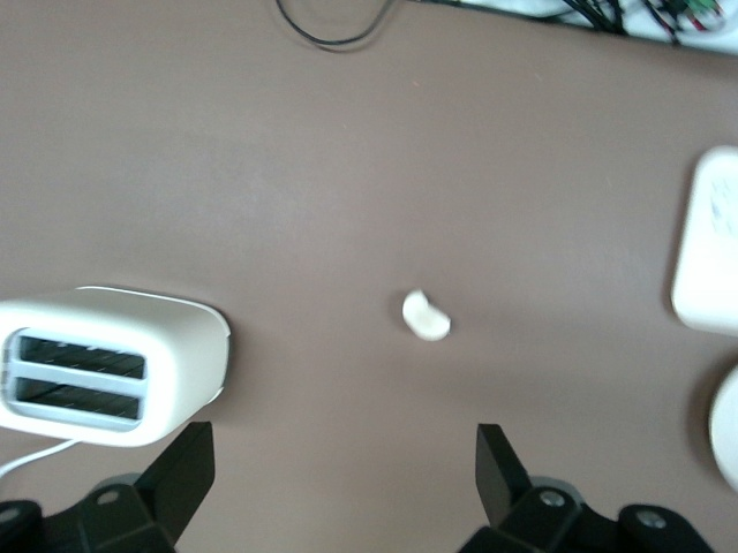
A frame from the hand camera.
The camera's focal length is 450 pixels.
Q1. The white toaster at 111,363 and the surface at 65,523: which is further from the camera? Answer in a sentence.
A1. Seen from the camera, of the white toaster at 111,363 and the surface at 65,523 the further one is the white toaster at 111,363.

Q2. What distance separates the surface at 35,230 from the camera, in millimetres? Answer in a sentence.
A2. The surface at 35,230 appears at a camera distance of 583mm.

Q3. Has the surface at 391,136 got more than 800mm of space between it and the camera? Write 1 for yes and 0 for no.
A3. 0

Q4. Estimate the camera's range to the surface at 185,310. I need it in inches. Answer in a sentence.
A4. The distance between the lens and the surface at 185,310 is 21.2in.

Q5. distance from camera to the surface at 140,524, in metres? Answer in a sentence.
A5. Relative to the camera, the surface at 140,524 sits at a depth of 0.090m.

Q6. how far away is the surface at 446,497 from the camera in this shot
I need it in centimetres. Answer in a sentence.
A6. The z-distance from the camera to the surface at 446,497 is 59.6cm.

